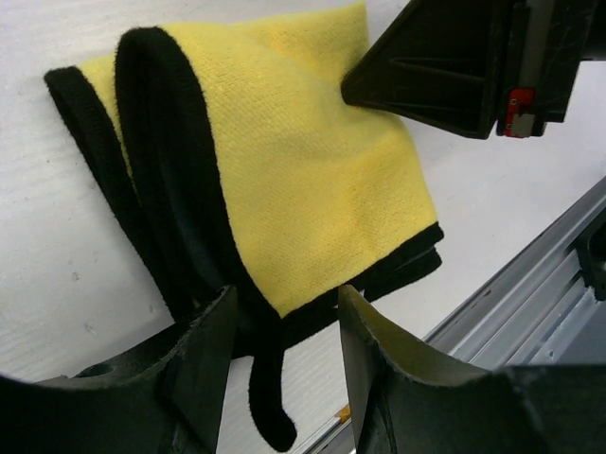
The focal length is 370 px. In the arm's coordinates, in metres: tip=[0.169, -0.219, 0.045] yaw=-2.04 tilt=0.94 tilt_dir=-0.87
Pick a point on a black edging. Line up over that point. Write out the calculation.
Black edging: at (79, 104)
Where the gripper would land: (264, 282)
Gap right in the picture ≈ -0.073 m
Gap up in the picture ≈ 0.069 m
Picture right, in the arm's axes = (cos(yaw), sin(yaw)) = (cos(-2.04), sin(-2.04)) = (-0.452, -0.892)
Picture up, in the arm's axes = (-sin(yaw), cos(yaw)) = (0.892, -0.452)
Move = gap right × picture right + gap up × picture up = -0.073 × (-0.452, -0.892) + 0.069 × (0.892, -0.452) = (0.095, 0.034) m
Target = tip + move = (0.169, -0.219) + (0.095, 0.034) = (0.264, -0.185) m
Distance to move = √(0.095² + 0.034²) = 0.101 m
Lined up before moving (within 0.02 m)? 0.101 ≥ 0.02, so no
